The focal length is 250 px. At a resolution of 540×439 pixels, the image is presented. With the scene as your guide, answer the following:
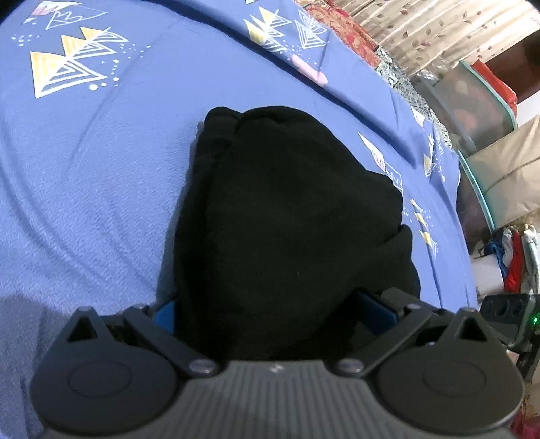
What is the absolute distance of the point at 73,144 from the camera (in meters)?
0.107

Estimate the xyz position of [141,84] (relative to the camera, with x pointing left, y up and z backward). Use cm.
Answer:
(11.3, 12.2, -16.1)

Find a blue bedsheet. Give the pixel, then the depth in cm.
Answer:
(101, 168), 11.7 cm

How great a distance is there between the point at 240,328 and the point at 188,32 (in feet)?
1.143

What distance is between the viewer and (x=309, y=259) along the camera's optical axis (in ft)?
0.405

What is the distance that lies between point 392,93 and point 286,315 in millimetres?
640

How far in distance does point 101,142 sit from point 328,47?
18.31 inches

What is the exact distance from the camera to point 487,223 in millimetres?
642

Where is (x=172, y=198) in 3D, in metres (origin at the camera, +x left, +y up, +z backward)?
(0.064, 0.020, -0.145)

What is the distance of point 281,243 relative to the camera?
11.9 centimetres

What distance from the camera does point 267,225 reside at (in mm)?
118

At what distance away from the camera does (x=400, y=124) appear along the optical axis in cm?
52.5

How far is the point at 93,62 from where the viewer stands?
0.431 feet

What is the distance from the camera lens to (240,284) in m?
0.103

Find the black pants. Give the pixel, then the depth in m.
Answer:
(287, 209), 0.127 m

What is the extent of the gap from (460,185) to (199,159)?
3.155ft

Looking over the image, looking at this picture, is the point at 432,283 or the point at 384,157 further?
the point at 384,157

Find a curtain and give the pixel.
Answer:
[421,30]

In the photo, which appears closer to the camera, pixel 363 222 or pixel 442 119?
pixel 363 222

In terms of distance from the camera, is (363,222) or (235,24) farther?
(235,24)
